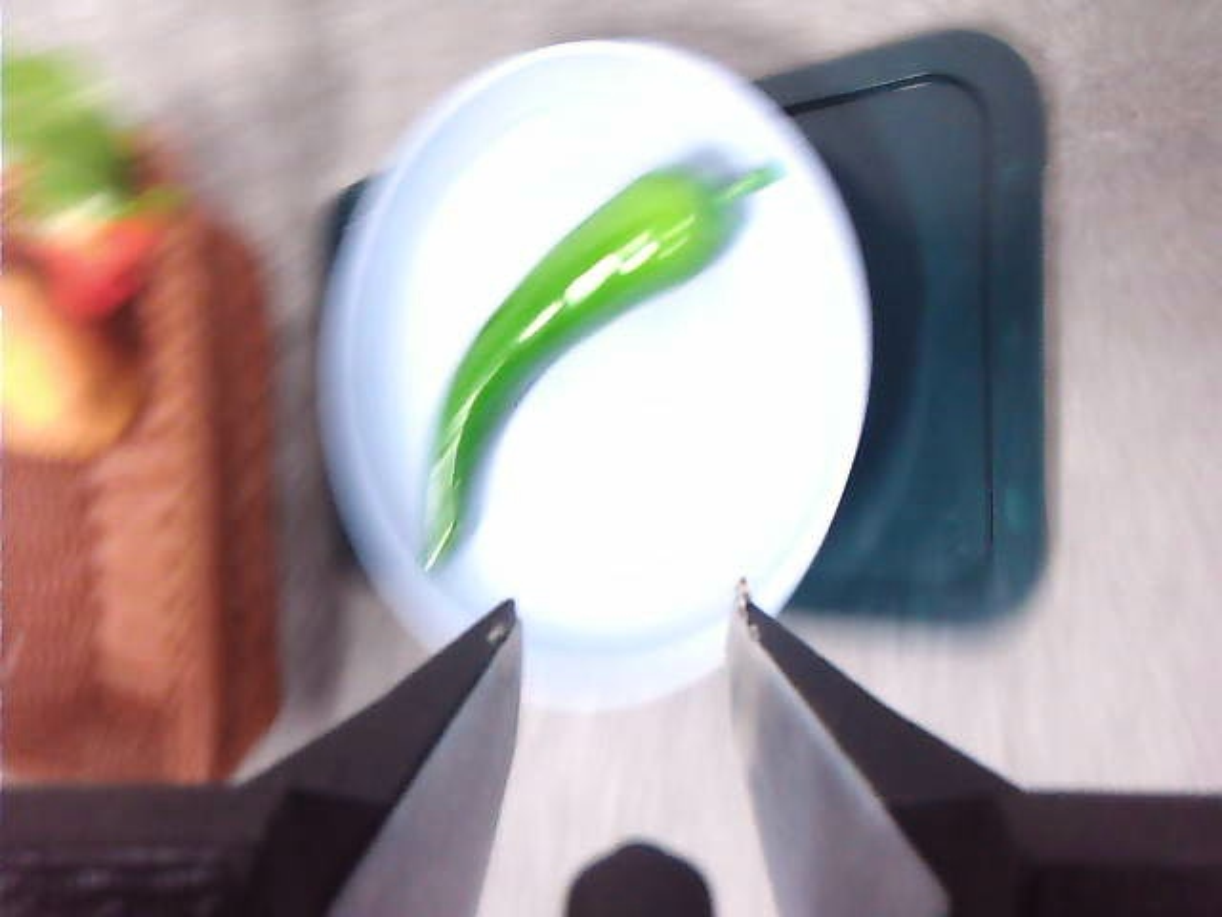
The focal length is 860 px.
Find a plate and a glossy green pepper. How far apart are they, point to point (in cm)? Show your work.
Plate: pixel (673, 463), depth ≈ 27.6 cm
Glossy green pepper: pixel (673, 220), depth ≈ 24.0 cm
Difference in the image plane ≈ 6.8 cm
Depth difference = 27.6 − 24.0 = 3.6 cm
Total distance = √(difference in the image plane² + depth difference²) = √(6.8² + 3.6²) = 7.7 cm
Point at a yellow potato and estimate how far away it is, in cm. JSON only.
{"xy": [69, 383], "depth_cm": 38.6}
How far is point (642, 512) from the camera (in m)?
0.283
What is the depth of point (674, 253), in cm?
24.5
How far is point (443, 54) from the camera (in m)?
0.324
